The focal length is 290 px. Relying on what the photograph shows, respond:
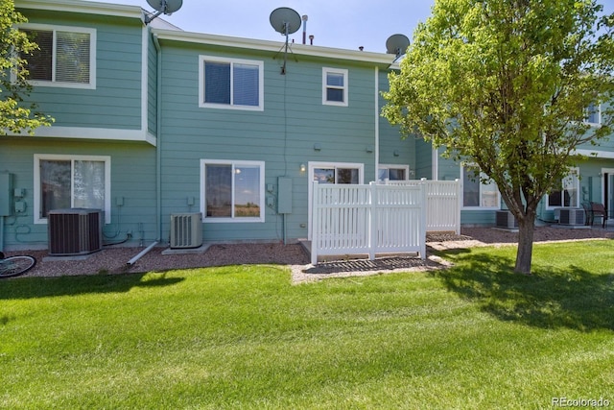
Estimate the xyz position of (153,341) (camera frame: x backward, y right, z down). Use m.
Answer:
(-2.91, -1.53, 1.37)

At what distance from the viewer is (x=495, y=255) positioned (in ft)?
20.2

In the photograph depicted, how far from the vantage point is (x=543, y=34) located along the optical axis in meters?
3.96

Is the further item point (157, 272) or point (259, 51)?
point (259, 51)

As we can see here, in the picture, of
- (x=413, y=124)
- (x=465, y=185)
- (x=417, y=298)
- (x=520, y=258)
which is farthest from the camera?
(x=465, y=185)

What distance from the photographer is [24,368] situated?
2.48 metres

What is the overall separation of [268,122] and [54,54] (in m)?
5.00

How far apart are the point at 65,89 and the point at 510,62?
28.5ft

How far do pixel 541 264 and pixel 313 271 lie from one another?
14.2ft

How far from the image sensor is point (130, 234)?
24.3 feet

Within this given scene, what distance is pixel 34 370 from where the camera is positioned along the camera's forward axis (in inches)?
96.9

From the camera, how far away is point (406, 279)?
15.6 ft

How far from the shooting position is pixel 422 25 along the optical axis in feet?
17.5

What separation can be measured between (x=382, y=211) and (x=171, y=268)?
4291 millimetres

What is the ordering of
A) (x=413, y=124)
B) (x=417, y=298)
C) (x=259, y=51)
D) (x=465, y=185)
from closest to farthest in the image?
(x=417, y=298) → (x=413, y=124) → (x=259, y=51) → (x=465, y=185)

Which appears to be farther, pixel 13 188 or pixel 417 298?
pixel 13 188

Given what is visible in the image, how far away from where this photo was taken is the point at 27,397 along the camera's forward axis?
2117 millimetres

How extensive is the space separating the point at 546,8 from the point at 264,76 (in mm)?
6189

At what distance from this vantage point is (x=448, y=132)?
17.8 ft

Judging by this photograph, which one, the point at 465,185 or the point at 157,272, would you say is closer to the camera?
the point at 157,272

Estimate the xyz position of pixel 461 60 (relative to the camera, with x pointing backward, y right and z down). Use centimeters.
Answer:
(-409, 218, -204)

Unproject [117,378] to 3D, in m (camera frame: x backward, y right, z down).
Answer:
(-2.33, -1.52, 1.39)

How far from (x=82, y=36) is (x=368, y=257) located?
26.8 feet
